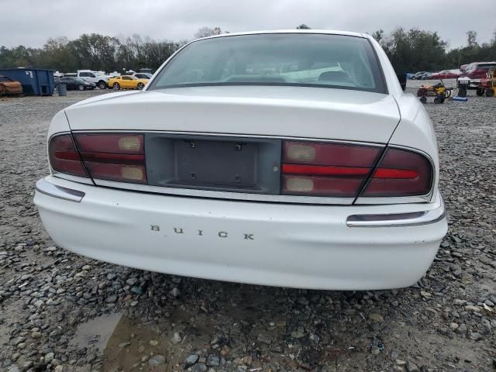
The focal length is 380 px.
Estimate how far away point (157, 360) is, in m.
1.656
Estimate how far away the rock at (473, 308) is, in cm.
199.9
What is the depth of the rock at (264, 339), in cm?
179.6
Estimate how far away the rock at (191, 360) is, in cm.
166.1
